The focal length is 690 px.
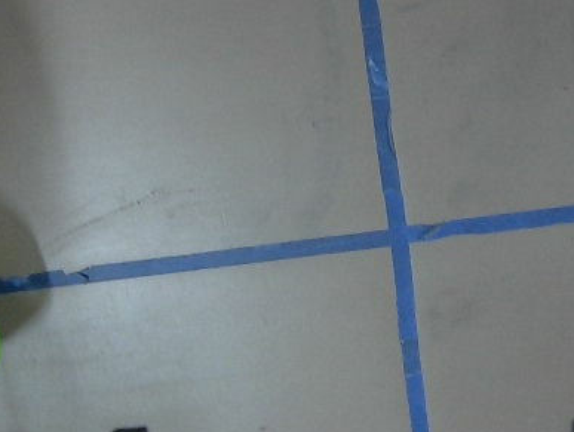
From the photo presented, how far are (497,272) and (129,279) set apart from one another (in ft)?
0.676

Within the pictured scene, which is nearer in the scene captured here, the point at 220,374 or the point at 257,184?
the point at 257,184

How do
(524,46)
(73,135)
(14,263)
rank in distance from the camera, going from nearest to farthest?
(524,46) < (73,135) < (14,263)

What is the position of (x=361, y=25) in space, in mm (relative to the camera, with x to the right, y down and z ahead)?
(38, -97, 346)

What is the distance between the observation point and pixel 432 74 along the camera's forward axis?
0.351m

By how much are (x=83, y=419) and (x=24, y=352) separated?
0.054m

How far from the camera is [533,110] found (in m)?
0.353

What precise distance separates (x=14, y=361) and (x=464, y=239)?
0.272 m

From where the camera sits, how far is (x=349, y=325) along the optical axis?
0.395m

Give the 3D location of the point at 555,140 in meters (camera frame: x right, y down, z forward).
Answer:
(0.141, -0.040, 0.357)

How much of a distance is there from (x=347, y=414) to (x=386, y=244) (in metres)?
0.109

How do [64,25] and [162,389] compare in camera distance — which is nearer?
[64,25]

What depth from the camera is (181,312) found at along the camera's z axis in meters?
0.399

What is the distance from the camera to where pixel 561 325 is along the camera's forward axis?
1.271 ft

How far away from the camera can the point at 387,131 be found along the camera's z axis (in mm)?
361

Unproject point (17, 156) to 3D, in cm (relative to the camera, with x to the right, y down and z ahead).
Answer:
(-14.7, -3.2, 37.8)

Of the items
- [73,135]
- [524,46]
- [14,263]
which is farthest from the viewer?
[14,263]

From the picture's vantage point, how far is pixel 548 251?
37.5 cm

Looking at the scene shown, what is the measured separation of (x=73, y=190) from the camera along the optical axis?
1.252 ft

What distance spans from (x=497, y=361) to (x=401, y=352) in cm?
5.5

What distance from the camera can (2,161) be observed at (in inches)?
14.94

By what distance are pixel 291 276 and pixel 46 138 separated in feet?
0.501

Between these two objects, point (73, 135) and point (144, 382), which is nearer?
point (73, 135)
